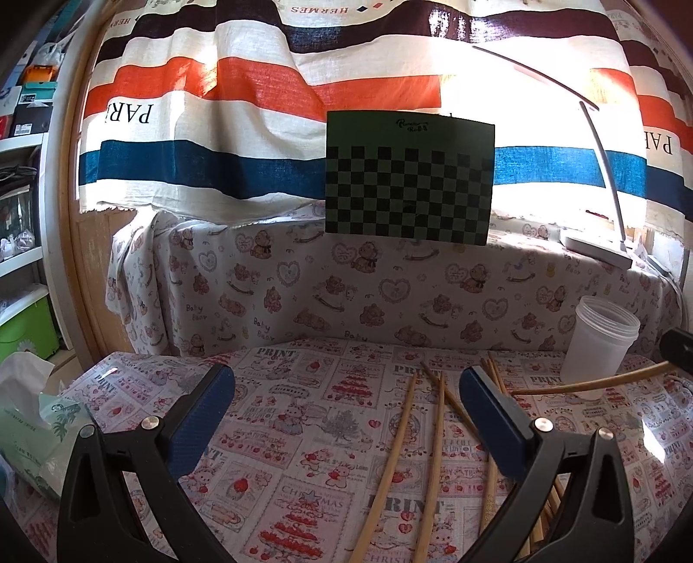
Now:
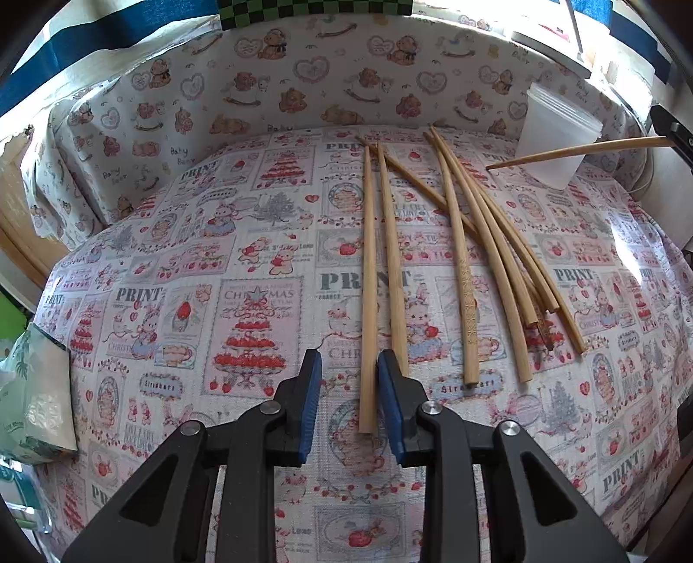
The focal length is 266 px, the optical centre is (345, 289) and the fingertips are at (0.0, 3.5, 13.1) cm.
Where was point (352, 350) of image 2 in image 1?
[381, 556]
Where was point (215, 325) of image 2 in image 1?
[268, 508]
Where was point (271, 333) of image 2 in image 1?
[316, 530]
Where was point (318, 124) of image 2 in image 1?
[391, 341]
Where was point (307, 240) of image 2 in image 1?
[363, 462]
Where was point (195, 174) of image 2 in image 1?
[271, 355]
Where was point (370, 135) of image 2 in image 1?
[434, 360]
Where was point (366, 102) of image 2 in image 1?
[435, 326]
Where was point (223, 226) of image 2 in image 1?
[292, 426]
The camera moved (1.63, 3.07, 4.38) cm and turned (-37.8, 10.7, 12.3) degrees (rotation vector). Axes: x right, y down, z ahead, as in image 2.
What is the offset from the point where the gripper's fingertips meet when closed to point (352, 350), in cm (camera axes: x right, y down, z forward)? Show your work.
Match in image 1: (381, 556)
Lens distortion: too large to triangulate
Estimated depth ≈ 13.5 cm
Right of the camera = (x - centre x) × depth / focal length = (352 - 345) × 13.5 / 266 = 0.4 cm
Down from the camera = (y - centre y) × depth / focal length = (350 - 289) × 13.5 / 266 = 3.1 cm
From the fingertips = (right, down, depth) - fingertips = (0.4, 3.1, 13.5) - (0.0, 3.5, 13.1) = (0.4, -0.4, 0.4) cm
Is that point where the fingertips would close? maybe
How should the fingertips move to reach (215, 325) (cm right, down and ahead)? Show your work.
Match in image 1: (268, 508)
Lens distortion: too large to triangulate
Estimated depth ≈ 14.3 cm
Right of the camera ≈ -7.7 cm
Down from the camera ≈ 2.1 cm
From the fingertips = (right, down, depth) - fingertips = (-7.7, 2.1, 14.3) - (0.0, 3.5, 13.1) = (-7.7, -1.4, 1.2) cm
Is that point where the fingertips would close? no
